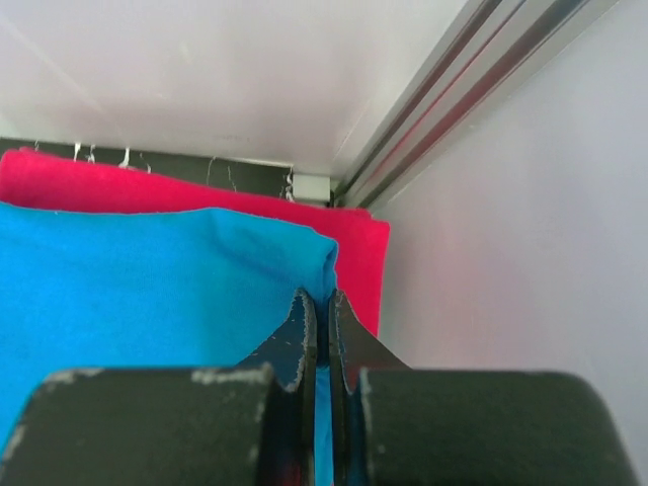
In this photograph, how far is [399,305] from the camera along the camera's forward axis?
258 mm

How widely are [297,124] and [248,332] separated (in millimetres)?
149

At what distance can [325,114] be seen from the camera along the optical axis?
24.7 cm

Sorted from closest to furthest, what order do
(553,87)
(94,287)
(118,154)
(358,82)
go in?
(553,87), (94,287), (358,82), (118,154)

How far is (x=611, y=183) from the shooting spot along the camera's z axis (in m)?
0.121

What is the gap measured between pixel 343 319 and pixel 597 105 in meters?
0.107

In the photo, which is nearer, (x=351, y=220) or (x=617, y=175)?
(x=617, y=175)

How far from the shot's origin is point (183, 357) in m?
0.163

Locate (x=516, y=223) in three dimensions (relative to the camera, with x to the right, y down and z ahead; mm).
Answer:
(76, -10, 159)

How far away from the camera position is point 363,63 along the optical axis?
19.9cm

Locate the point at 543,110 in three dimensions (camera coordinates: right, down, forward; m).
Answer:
(0.081, -0.052, 0.149)

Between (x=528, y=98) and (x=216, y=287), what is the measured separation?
5.82 inches

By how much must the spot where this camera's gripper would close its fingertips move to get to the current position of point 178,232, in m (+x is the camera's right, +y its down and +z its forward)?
(-0.062, -0.026, 0.020)

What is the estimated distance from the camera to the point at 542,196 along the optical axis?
147 mm

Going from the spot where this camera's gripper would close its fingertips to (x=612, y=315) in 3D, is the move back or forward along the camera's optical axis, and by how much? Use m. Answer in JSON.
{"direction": "back", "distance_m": 0.031}

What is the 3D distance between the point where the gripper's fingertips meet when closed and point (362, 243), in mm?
108

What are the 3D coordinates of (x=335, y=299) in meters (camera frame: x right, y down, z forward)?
(0.002, 0.017, 0.131)

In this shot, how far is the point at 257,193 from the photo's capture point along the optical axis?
12.18 inches

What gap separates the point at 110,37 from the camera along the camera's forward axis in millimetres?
183

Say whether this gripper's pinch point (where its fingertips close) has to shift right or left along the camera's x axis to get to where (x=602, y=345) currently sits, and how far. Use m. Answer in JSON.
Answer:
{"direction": "right", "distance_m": 0.086}

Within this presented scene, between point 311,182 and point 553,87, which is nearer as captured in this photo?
point 553,87

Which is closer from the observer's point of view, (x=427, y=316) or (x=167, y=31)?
(x=167, y=31)

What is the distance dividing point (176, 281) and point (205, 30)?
4.47 inches

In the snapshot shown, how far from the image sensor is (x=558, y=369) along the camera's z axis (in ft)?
0.445

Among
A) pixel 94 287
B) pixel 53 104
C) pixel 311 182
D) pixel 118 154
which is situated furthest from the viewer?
pixel 311 182

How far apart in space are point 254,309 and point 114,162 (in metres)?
0.199

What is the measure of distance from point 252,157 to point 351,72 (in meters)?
0.124
